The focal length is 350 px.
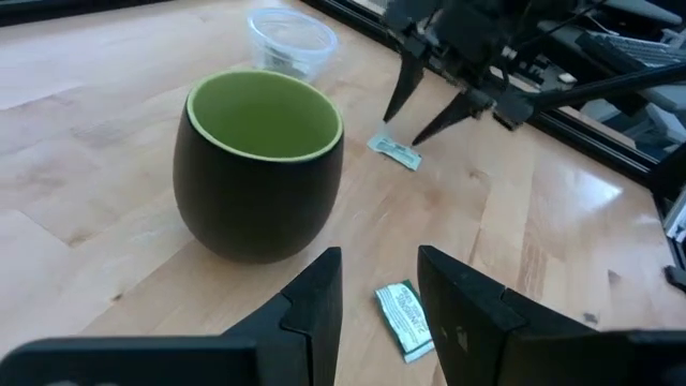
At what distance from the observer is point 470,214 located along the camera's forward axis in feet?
1.159

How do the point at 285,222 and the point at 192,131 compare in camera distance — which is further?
the point at 285,222

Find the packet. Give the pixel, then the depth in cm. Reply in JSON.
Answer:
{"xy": [406, 315], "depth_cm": 24.9}

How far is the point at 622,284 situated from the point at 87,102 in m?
0.539

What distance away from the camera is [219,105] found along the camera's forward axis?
0.207 metres

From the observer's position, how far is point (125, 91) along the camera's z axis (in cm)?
32.3

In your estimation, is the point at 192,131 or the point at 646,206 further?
the point at 646,206

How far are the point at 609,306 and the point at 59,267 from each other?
440mm

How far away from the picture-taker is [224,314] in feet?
0.704

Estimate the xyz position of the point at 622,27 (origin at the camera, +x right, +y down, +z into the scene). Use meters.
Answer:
(0.774, -0.475, 0.962)

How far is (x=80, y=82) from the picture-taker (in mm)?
314

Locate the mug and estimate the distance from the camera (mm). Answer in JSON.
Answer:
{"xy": [263, 161], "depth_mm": 166}

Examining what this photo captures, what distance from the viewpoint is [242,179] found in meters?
0.172

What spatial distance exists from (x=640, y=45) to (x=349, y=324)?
89.8 centimetres

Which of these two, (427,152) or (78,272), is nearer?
(78,272)

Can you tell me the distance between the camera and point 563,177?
1.525 feet

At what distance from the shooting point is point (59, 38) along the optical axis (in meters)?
0.346

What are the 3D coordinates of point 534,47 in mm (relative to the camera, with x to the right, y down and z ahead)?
(414, -327, 756)

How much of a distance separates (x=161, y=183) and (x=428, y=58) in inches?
10.87
